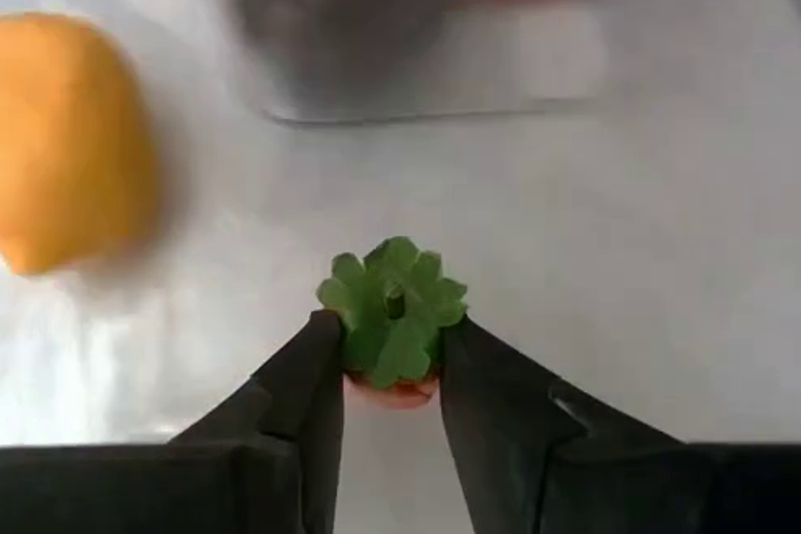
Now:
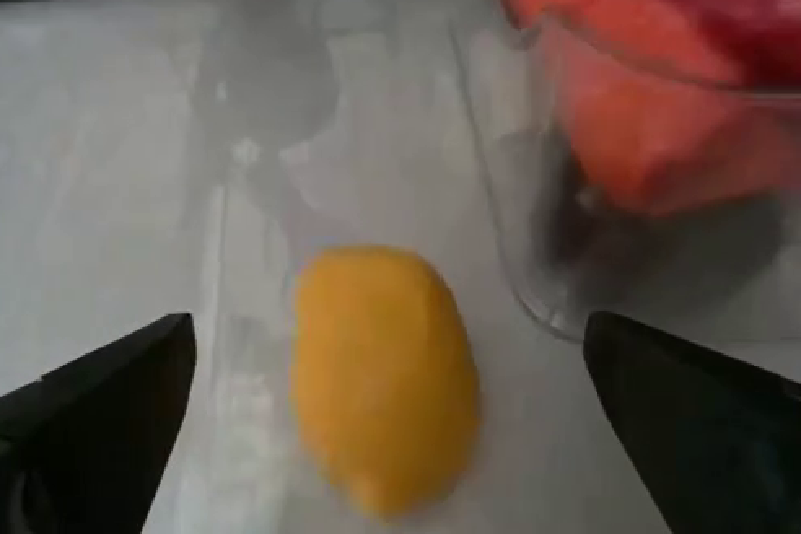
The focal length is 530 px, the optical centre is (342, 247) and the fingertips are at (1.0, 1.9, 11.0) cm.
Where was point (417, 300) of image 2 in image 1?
[58, 72]
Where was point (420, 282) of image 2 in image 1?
[68, 54]
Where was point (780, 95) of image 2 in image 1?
out of view
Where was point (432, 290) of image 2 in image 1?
[80, 63]
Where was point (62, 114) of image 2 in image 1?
out of view
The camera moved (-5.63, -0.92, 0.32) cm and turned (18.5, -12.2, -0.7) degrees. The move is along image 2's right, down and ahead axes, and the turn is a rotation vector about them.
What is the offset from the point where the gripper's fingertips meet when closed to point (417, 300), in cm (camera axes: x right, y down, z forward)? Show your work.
Match in image 1: (58, 72)
Lens distortion: small
With the camera's turn undone = (58, 72) rotated by (-18.5, 12.2, 0.7) degrees = (201, 254)
Disparity in x = 201 - 417 = -216 px
Pixels from centre = 201 - 342 = -141 px
Depth = (focal length * move right - pixels from centre * move ahead) / disparity = (530 * (-5.63) - (-141) * 0.32) / (-216) = (-2983.9 - (-45.12)) / (-216) = -2938.78 / (-216) = 13.6 cm
Right of the camera = (x - centre x) * depth / focal length = (417 - 342) * 13.6 / 530 = 1.9 cm
Down from the camera = (y - centre y) * depth / focal length = (300 - 247) * 13.6 / 530 = 1.4 cm
Offset = (right, down, depth) - fingertips = (1.9, 1.4, 13.6) - (1.0, 1.9, 11.0) = (0.9, -0.5, 2.6) cm
Between the fingers? no
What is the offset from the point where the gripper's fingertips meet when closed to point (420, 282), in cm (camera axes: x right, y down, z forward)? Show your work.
Match in image 1: (68, 54)
Lens distortion: small
With the camera's turn undone = (68, 54) rotated by (-18.5, 12.2, 0.7) degrees = (211, 239)
Disparity in x = 211 - 420 = -209 px
Pixels from centre = 211 - 342 = -131 px
Depth = (focal length * move right - pixels from centre * move ahead) / disparity = (530 * (-5.63) - (-131) * 0.32) / (-209) = (-2983.9 - (-41.92)) / (-209) = -2941.98 / (-209) = 14.1 cm
Right of the camera = (x - centre x) * depth / focal length = (420 - 342) * 14.1 / 530 = 2.1 cm
Down from the camera = (y - centre y) * depth / focal length = (282 - 247) * 14.1 / 530 = 0.9 cm
Offset = (right, down, depth) - fingertips = (2.1, 0.9, 14.1) - (1.0, 1.9, 11.0) = (1.1, -1.0, 3.1) cm
Between the fingers? no
